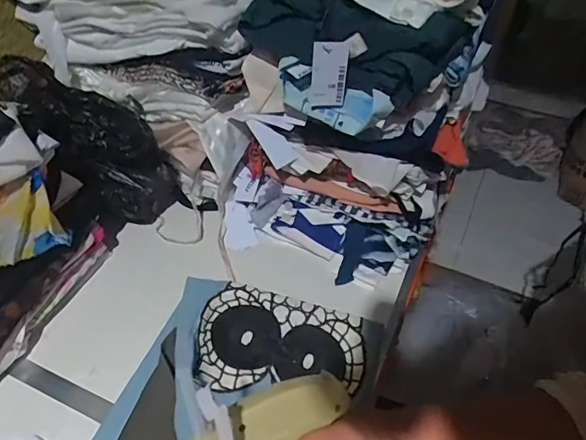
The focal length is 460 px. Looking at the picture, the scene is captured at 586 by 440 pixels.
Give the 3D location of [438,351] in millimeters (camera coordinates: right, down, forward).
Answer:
(420, 379, 1326)

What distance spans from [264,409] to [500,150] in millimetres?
2036

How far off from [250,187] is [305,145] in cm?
10.0

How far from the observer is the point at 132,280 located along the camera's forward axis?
0.60 m

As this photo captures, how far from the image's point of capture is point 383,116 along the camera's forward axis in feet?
1.58

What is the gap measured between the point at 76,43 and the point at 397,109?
17.92 inches

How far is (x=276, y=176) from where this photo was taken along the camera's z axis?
0.62 metres

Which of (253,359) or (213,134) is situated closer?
(253,359)

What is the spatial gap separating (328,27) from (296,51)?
5.8cm

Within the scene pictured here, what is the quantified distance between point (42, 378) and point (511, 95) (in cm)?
253.7

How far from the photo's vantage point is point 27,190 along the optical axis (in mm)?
452

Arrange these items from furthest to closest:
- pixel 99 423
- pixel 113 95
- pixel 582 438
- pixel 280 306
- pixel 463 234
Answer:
pixel 463 234 > pixel 113 95 > pixel 280 306 > pixel 99 423 > pixel 582 438

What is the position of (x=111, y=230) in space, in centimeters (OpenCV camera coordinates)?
(-24.8, 1.5, 63.1)

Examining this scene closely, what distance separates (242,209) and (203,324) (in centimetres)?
19.6

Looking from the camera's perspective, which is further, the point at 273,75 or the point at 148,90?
the point at 148,90

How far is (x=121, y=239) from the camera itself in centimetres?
66.1

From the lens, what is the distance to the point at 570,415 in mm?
362

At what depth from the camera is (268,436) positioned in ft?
0.96

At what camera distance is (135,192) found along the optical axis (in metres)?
0.62

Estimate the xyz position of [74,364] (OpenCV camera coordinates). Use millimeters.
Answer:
(-238, 157, 502)

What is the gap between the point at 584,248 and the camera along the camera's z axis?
82.7 cm

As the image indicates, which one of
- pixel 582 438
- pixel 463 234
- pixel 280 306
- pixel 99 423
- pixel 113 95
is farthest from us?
pixel 463 234
